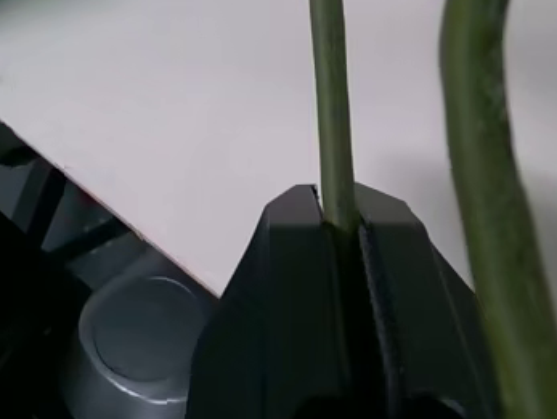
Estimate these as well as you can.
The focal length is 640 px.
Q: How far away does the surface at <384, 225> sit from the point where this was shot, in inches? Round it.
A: I'd estimate 3 in.
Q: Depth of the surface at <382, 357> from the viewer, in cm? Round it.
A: It's about 7 cm away.
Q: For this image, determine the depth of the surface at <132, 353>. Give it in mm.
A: About 307 mm.
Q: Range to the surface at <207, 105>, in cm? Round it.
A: That's 15 cm.
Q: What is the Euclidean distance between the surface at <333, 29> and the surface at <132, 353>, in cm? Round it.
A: Roughly 26 cm in a straight line.
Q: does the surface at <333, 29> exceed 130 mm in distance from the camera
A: No
